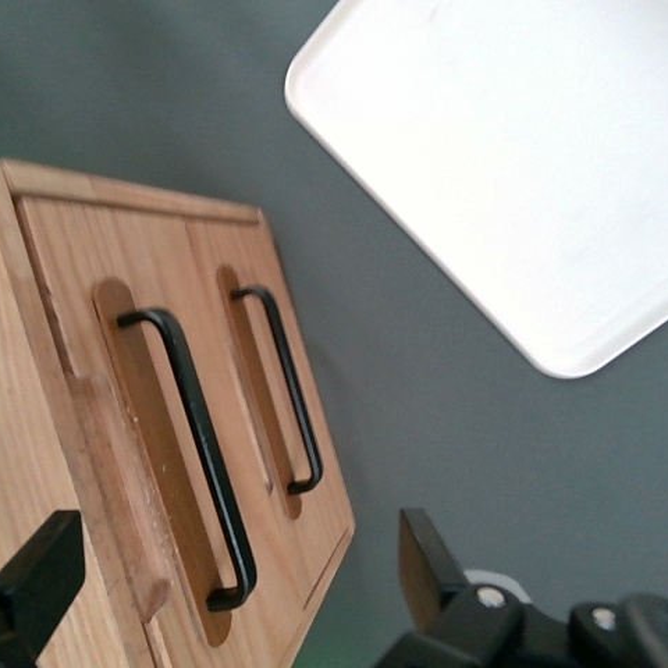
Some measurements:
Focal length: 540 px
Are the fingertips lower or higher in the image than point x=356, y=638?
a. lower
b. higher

b

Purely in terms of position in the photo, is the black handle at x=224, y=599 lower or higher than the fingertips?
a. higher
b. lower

b

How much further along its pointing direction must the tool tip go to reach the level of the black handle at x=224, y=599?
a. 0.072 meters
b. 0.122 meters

b

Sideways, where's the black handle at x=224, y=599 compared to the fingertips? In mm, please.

15 millimeters to the left

